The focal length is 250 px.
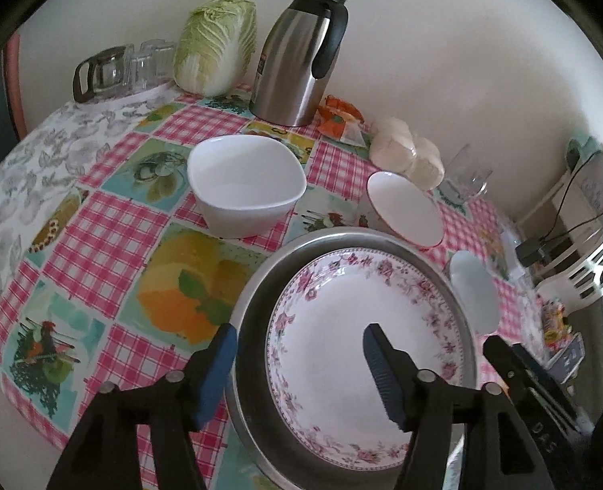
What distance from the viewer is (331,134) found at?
38.9cm

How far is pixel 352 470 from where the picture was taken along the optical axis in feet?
0.34

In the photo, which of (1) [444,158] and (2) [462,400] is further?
(1) [444,158]

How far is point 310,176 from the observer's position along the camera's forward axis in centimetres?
33.2

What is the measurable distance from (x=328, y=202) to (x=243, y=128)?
190 millimetres

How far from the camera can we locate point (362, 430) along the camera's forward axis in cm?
14.1

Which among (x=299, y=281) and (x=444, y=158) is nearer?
(x=299, y=281)

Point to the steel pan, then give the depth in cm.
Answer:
[255,310], 15.2 cm

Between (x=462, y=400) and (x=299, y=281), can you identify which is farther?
(x=299, y=281)

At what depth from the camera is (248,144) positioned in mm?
250

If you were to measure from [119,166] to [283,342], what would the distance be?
30.1cm

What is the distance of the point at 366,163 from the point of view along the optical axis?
1.315 ft

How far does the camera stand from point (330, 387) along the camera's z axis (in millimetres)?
160

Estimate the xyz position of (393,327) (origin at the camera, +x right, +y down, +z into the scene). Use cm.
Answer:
(8.6, 7.5, 20.6)

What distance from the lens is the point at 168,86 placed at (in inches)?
15.23

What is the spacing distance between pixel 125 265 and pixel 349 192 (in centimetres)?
29.2

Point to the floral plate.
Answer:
(359, 330)

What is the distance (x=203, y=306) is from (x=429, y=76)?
611 millimetres

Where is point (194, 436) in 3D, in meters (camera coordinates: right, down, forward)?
(-0.082, 0.145, 0.132)
